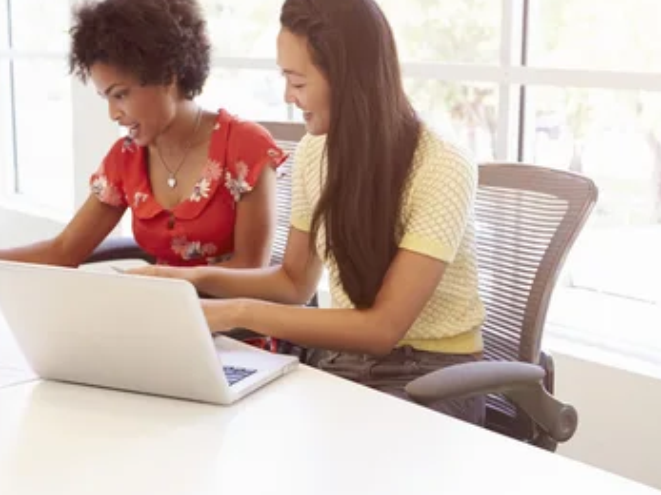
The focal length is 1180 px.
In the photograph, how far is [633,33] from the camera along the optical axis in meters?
2.89

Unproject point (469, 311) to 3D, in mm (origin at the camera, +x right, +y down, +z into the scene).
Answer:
(237, 109, 2000)

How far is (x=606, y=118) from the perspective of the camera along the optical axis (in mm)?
2977

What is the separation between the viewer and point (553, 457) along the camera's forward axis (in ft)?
4.43

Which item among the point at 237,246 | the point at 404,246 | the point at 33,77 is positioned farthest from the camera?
the point at 33,77

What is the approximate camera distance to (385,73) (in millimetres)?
1930

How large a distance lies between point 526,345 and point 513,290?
0.33 ft

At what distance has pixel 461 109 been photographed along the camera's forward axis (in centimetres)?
332

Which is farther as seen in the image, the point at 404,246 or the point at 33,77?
the point at 33,77

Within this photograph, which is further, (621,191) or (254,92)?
(254,92)

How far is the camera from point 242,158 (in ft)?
7.85

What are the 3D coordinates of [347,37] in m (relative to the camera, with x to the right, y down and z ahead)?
(0.03, -0.34, 1.92)

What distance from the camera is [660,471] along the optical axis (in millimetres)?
2702

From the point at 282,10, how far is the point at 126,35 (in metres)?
0.47

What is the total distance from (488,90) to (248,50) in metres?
1.27

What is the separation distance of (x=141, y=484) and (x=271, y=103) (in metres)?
3.05

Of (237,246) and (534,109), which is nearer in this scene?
(237,246)

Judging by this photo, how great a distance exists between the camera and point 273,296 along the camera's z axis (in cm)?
217

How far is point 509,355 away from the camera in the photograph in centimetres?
200

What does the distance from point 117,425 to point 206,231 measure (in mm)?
958

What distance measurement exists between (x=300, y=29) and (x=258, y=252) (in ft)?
1.82

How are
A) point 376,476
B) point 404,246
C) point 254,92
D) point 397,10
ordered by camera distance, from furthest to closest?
point 254,92
point 397,10
point 404,246
point 376,476

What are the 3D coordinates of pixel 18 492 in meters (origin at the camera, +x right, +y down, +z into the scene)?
(-0.33, 0.26, 1.26)
